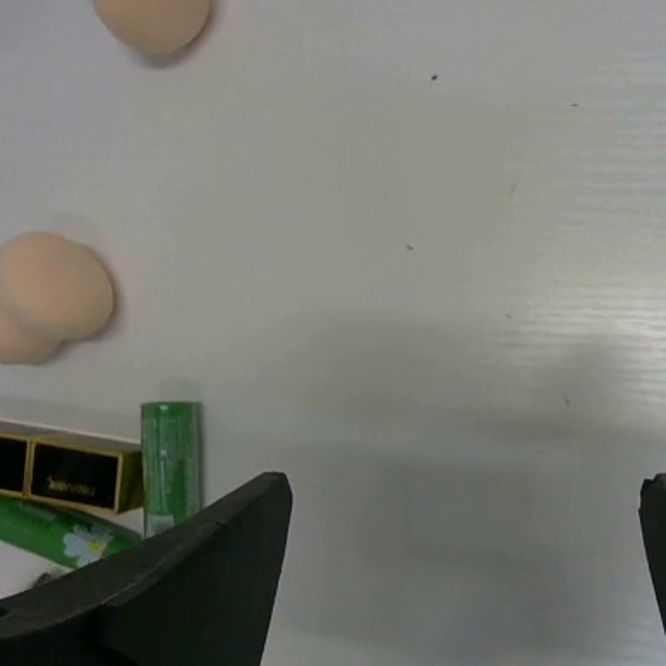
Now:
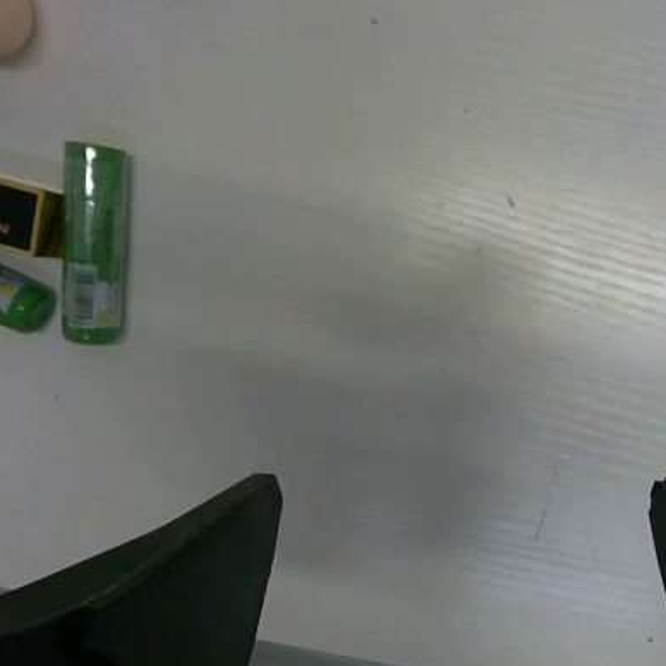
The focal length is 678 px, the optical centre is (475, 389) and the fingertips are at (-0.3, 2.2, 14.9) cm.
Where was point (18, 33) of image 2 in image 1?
[102, 312]
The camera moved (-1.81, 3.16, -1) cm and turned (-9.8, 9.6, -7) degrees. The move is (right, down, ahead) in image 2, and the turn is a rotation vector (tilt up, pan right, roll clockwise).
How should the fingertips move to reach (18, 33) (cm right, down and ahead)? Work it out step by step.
In image 1: (102, 312)
Lens distortion: small
Corrected for the turn = (102, 312) rotated by (9.8, -9.6, 7) degrees = (-62, 113)
Shift in x = -62 - 18 = -80 px
Pixels from centre = -62 - 475 = -537 px
Depth = (focal length * move right - pixels from centre * move ahead) / shift = (678 * (-1.81) - (-537) * (-1)) / (-80) = (-1227.18 - 537) / (-80) = -1764.18 / (-80) = 22.1 cm
Right of the camera: about -15.2 cm
Down from the camera: about -11.8 cm
Offset = (right, down, depth) - fingertips = (-15.2, -11.8, 22.1) - (-0.3, 2.2, 14.9) = (-14.9, -14.0, 7.2) cm
Between the fingers? no
